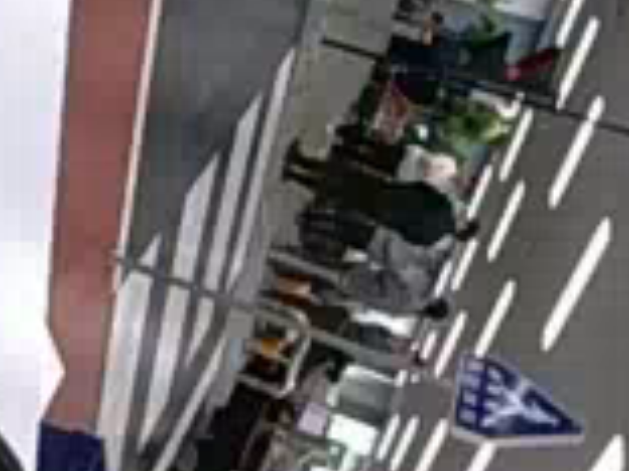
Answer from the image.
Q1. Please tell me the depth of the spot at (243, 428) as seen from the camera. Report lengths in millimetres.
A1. 8927 millimetres or so.

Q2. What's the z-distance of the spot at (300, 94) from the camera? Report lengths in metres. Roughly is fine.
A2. About 6.91 metres from the camera.

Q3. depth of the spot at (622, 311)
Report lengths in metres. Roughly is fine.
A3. 5.94 metres, roughly.

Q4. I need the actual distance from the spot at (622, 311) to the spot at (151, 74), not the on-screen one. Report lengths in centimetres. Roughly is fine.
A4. Approximately 380 centimetres.

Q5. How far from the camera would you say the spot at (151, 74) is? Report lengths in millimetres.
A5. It's roughly 3319 millimetres from the lens.

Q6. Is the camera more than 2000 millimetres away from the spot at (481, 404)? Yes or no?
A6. Yes

